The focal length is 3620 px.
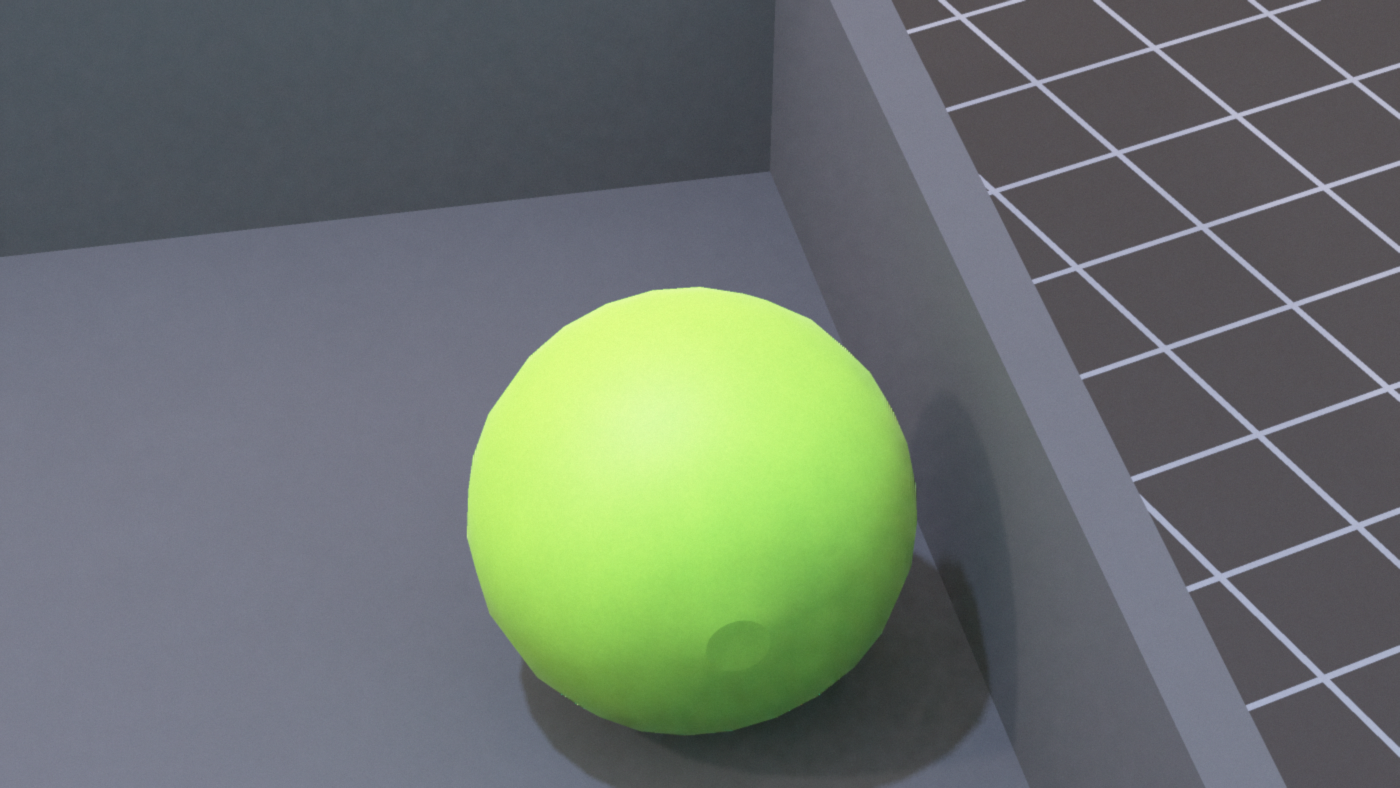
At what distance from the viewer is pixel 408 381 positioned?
75.6cm

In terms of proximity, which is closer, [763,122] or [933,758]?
[933,758]

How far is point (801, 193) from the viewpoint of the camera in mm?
791

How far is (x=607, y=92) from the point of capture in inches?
31.43

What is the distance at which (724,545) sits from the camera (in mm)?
620

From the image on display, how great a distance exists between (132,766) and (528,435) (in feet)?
0.329

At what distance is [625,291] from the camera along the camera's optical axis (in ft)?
2.569

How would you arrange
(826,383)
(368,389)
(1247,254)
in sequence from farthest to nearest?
(1247,254) > (368,389) > (826,383)

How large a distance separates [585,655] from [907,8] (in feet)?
0.971

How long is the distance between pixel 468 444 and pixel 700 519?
130 millimetres

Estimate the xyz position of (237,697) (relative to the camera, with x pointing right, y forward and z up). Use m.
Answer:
(-0.087, 0.678, -0.057)

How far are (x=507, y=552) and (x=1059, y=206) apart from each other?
22.6 cm

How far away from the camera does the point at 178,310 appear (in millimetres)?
775

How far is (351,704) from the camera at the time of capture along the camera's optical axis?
0.677 meters

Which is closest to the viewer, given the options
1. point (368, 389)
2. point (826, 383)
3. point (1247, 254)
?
point (826, 383)

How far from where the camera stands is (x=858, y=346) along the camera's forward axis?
0.754 metres

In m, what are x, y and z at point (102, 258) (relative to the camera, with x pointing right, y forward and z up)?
(-0.131, 0.790, 0.030)

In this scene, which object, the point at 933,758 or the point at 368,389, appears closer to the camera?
the point at 933,758

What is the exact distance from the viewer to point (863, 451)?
0.634m

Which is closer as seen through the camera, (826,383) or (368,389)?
(826,383)

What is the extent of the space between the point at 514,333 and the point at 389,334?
2.7 centimetres

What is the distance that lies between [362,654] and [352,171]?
0.147 meters

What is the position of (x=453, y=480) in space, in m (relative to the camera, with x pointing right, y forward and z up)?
(-0.050, 0.730, -0.017)
